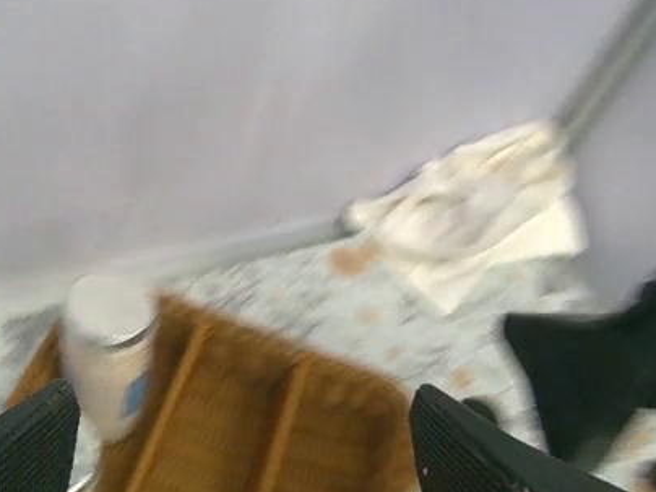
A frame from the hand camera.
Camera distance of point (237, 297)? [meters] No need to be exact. Roughly 0.66 m
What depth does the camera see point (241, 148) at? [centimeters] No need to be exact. Roughly 62 cm
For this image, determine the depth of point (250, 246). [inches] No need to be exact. Roughly 28 in
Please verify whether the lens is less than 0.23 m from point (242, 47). Nope
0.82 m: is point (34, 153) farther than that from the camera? Nope
